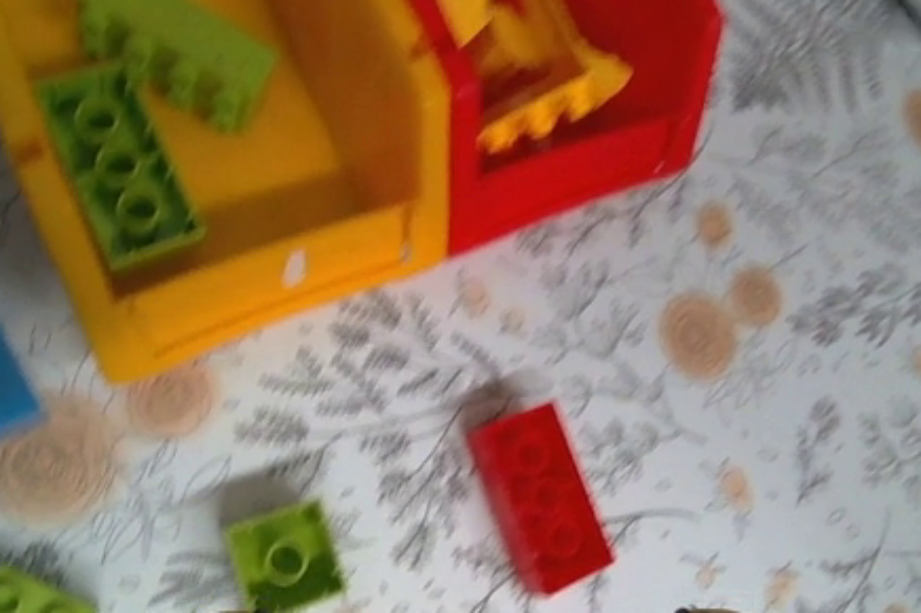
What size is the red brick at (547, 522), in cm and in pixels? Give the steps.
Actual size ≈ 6.5 cm
Edge pixels: (505, 416), (572, 584)
Size in pixels = √((572 - 505)² + (584 - 416)²) = 181 px
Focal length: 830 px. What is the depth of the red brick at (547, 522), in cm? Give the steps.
Distance from the camera = focal length · actual size / size in pixels = 830 · 6.5 / 181 = 29.8 cm
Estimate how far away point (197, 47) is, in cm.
26.9
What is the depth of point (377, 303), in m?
0.311
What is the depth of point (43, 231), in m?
0.203
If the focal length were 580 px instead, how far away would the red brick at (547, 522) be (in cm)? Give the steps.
Distance from the camera = focal length · actual size / size in pixels = 580 · 6.5 / 181 = 20.8 cm
